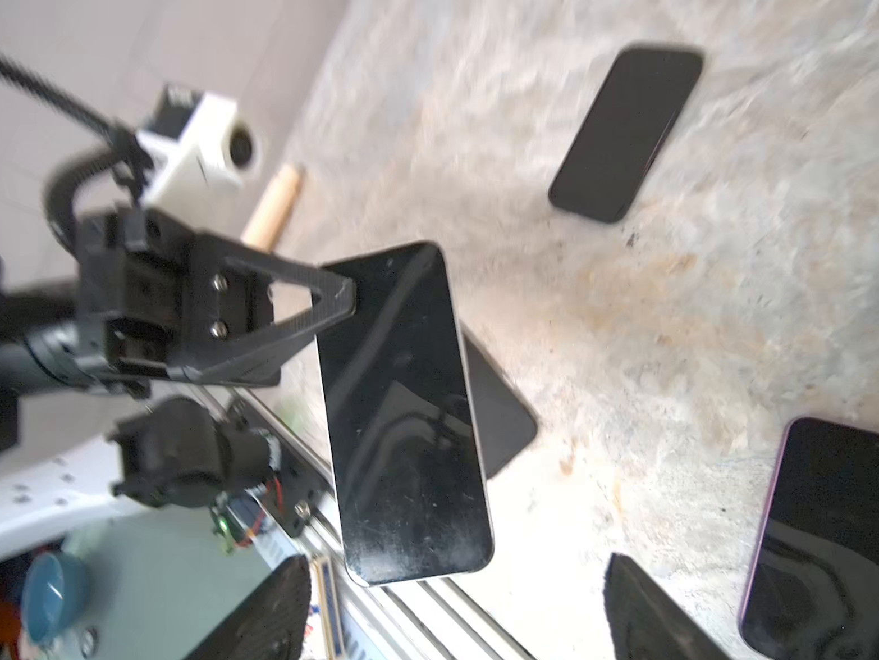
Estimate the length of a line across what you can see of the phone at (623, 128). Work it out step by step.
Real size ~ 7.7 cm
Opposite edges: (589, 110), (661, 148)
Size in the image = sqrt((661 - 589)**2 + (148 - 110)**2) = 81 px
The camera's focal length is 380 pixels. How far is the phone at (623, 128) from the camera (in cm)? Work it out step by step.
Depth = focal length * real size / size in the image = 380 * 7.7 / 81 = 36.1 cm
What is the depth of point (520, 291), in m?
0.37
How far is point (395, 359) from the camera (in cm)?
18.2
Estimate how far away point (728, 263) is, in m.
0.29
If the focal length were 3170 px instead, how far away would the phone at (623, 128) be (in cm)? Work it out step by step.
Depth = focal length * real size / size in the image = 3170 * 7.7 / 81 = 301.3 cm
